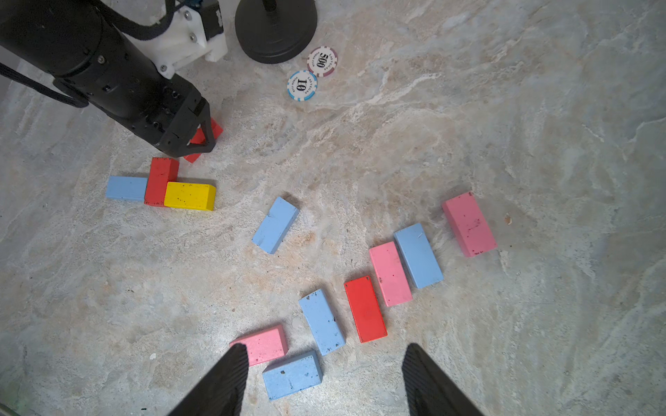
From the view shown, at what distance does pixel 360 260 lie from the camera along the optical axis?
27.1 cm

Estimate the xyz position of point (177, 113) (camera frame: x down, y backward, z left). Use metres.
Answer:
(-0.096, -0.228, 0.142)

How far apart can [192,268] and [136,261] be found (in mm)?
84

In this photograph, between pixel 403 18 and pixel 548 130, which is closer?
pixel 548 130

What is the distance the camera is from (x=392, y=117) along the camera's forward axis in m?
0.288

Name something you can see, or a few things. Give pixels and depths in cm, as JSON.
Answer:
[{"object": "light blue block", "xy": [126, 188], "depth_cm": 31.4}, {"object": "crosswise red block", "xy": [160, 180], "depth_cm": 30.8}, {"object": "flat red block", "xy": [365, 309], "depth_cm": 25.1}, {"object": "microphone stand", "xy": [276, 30], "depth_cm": 30.7}, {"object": "yellow block", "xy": [189, 196], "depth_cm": 29.8}, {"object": "lone blue block", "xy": [275, 225], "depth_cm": 27.6}]

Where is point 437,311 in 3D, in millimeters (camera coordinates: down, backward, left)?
(93, -253, -123)

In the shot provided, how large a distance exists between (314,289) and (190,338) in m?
0.165

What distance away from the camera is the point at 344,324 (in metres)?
0.265

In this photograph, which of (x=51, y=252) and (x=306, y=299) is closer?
(x=306, y=299)

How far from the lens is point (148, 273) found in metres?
0.309

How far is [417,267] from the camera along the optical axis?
0.247 meters

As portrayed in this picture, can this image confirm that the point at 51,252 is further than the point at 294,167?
Yes

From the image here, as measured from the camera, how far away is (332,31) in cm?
31.6

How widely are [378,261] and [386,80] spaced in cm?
21.1

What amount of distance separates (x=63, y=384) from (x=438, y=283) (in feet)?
1.599

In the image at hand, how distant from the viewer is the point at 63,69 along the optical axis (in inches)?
6.46

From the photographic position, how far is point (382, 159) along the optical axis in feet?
0.928
